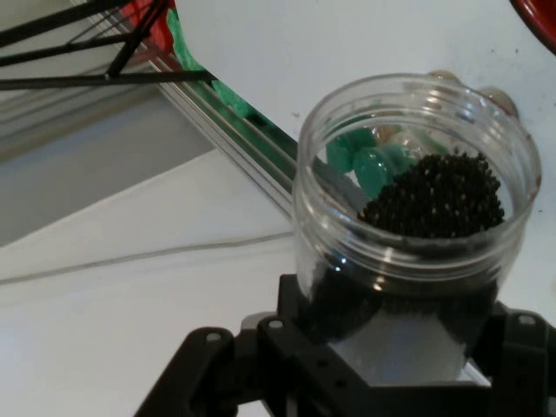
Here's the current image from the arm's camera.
Estimate the distance that separates point <353, 21> and point <141, 122>. [mm]
Answer: about 676 mm
From this vantage point, how far off is point <141, 122>? [mm]
Answer: about 1023 mm
How far is point <353, 21> from where the picture was taken? [mm]
Answer: about 431 mm
What's the z-distance of point <285, 205> from the camera? [mm]
Answer: about 770 mm
Depth reading at point <22, 119>? [mm]
Answer: about 1000 mm
Is it more than 1500 mm from the camera to point <220, 257>?
Answer: no
At what distance from the camera does point <538, 241> appear? [mm]
Answer: about 371 mm
